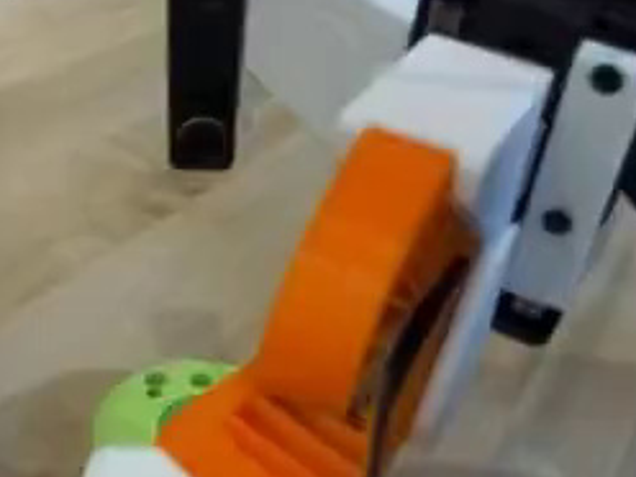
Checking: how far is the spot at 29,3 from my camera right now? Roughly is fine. about 81 cm
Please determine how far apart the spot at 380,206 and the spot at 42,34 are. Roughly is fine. about 65 cm
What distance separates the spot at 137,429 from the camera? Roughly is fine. about 37 cm
